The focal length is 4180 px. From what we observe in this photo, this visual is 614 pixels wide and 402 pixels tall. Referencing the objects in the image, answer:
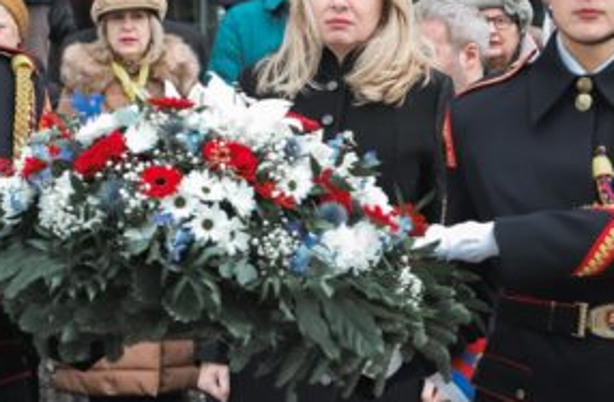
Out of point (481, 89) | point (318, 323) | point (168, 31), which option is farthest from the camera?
point (168, 31)

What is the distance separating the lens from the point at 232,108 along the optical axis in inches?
306

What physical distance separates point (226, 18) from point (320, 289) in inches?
370

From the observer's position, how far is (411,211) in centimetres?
803

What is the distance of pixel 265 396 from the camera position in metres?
9.90

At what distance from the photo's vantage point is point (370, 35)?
403 inches

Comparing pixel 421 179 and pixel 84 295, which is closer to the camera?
pixel 84 295

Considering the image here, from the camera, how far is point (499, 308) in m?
8.72

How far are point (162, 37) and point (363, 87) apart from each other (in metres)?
5.84

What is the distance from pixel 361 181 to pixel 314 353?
0.50 m

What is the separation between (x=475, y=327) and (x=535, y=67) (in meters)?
0.57

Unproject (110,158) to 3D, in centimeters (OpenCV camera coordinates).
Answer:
(-35, -8, 754)

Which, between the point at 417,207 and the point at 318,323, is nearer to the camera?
the point at 318,323

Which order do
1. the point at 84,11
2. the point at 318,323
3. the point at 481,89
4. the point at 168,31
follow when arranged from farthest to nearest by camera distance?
the point at 84,11
the point at 168,31
the point at 481,89
the point at 318,323

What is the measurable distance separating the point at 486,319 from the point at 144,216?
76.3 inches

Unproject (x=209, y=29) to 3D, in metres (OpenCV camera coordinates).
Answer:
(-0.49, -0.85, 20.77)

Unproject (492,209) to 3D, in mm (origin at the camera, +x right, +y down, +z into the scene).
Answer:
(384, 18, 8656)

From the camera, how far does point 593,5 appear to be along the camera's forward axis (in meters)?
8.53

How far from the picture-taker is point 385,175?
9.85m

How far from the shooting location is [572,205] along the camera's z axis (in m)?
8.55

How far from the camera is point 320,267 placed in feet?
24.2

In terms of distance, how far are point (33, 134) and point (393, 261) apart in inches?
31.7

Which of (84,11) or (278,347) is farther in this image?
(84,11)
